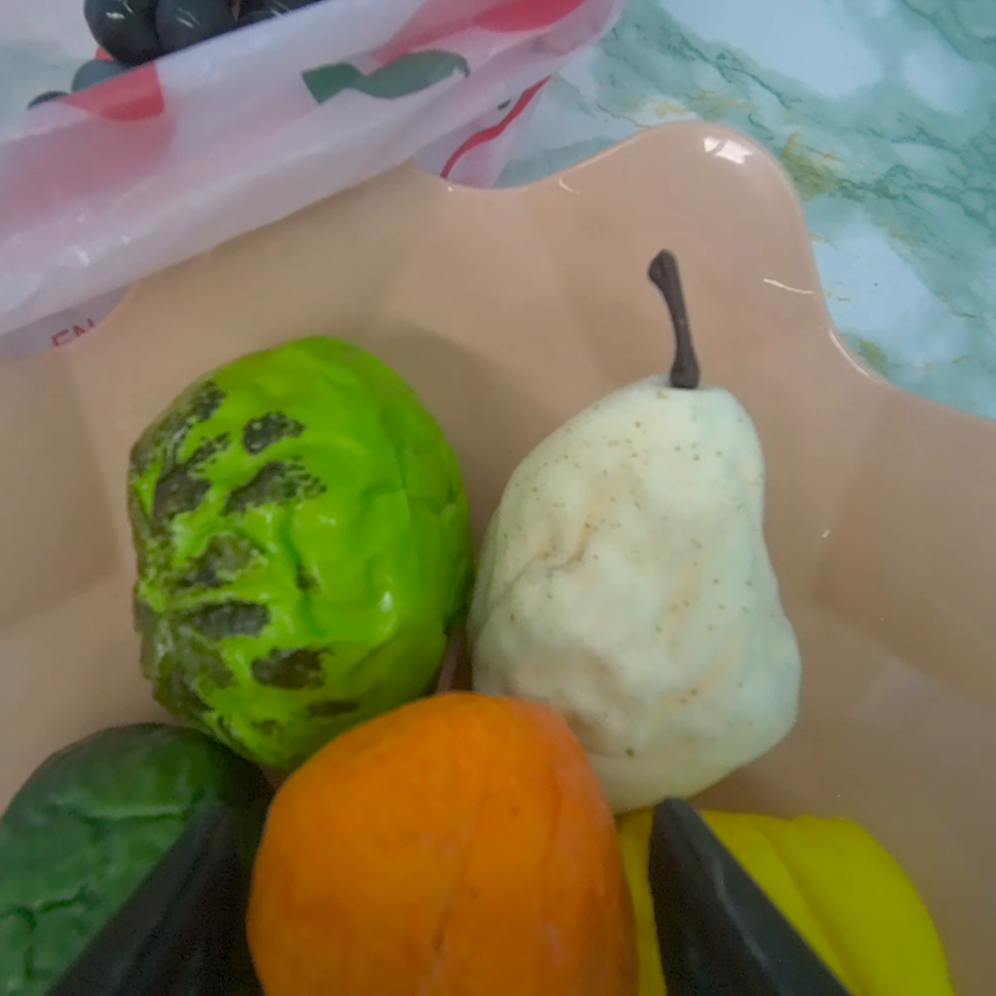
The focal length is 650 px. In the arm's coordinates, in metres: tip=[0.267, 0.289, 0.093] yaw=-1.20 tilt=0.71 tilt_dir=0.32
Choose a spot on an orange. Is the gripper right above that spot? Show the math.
Orange: at (441, 907)
Going straight down, the gripper lands at: (429, 840)
Offset right in the image ≈ 0.000 m
Offset up in the image ≈ -0.001 m
Image right, in the arm's axes = (cos(yaw), sin(yaw)) = (cos(-1.20), sin(-1.20)) = (0.362, -0.932)
Image up, in the arm's axes = (-sin(yaw), cos(yaw)) = (0.932, 0.362)
Move = offset right · image right + offset up · image up = 0.000 · (0.362, -0.932) + (-0.001) · (0.932, 0.362) = (-0.001, 0.000) m
New position = tip + move = (0.267, 0.289) + (-0.001, 0.000) = (0.266, 0.289) m
Distance to move = √((-0.001)² + 0.000²) = 0.001 m
Lined up (within 0.02 m)? 0.001 < 0.02, so yes
